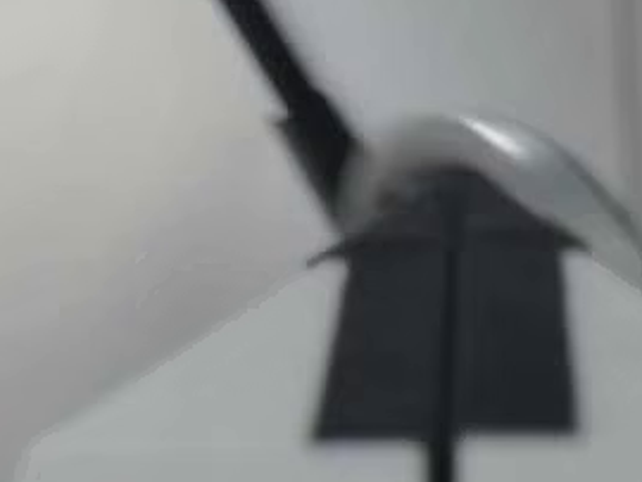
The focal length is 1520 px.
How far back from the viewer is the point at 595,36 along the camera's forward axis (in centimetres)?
48.8

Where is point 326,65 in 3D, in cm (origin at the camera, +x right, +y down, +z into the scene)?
(0.3, -8.5, 73.5)

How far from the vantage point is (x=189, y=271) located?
79.6 centimetres

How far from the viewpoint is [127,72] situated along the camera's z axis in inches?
30.65

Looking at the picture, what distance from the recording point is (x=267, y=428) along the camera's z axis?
0.257 feet

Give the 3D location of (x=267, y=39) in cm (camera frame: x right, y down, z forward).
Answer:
(-2.6, -9.9, 74.4)

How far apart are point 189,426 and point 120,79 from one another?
0.713 meters

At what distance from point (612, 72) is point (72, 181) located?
1.229 ft

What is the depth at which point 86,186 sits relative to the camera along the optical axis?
79.2 cm

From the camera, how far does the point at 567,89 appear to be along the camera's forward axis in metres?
0.528

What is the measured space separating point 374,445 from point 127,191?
722 millimetres

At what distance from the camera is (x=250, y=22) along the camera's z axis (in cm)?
74.4

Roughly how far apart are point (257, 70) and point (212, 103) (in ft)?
0.123

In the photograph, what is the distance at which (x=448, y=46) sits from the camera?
598 millimetres

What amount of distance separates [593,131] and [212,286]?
0.315 metres

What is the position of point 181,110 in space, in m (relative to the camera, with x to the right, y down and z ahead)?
(-0.071, -0.067, 0.779)

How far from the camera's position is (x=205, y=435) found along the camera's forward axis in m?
0.078
